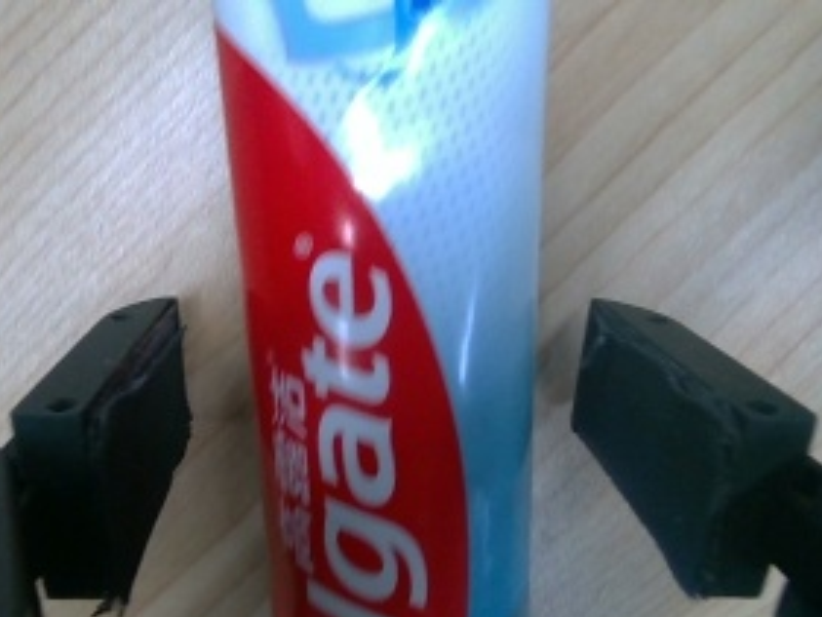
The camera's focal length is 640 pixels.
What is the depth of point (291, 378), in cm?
7.2
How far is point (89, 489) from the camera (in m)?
0.068
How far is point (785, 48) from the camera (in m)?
0.100
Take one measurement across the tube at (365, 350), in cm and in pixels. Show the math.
True span ≈ 3.3 cm
Opposite edges: (253, 350), (533, 350)
Span in pixels = 533 - 253 = 280 px
